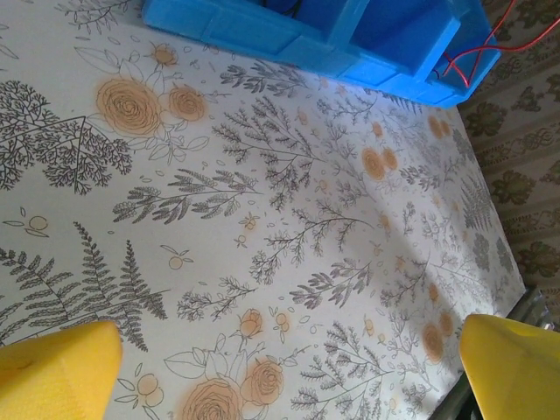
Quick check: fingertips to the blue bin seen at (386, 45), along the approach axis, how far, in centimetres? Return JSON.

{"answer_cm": 38.3}

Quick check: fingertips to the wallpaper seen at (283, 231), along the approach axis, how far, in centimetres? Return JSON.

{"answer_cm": 16.7}

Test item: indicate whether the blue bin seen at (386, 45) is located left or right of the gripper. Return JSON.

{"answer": "right"}

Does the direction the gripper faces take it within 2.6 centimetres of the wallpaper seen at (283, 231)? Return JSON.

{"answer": false}

